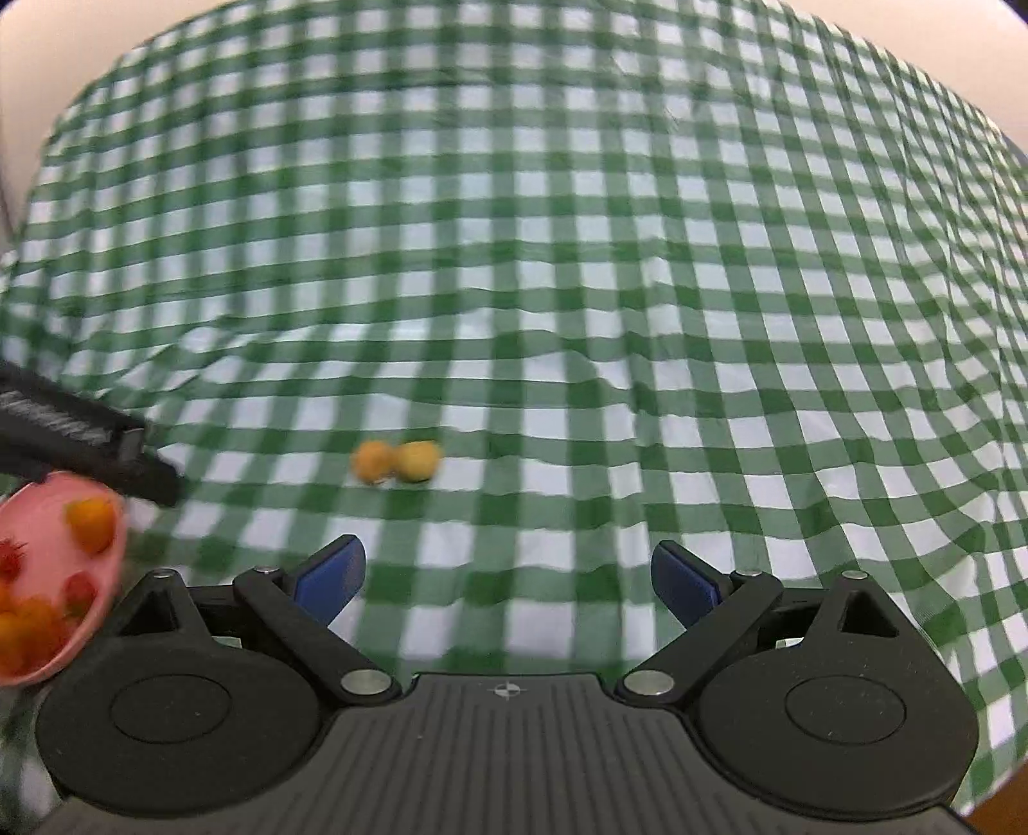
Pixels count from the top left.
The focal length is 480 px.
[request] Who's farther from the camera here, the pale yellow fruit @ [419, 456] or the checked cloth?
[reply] The checked cloth is the farther one.
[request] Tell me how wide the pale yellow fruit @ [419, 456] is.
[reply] Somewhere near 29 millimeters.
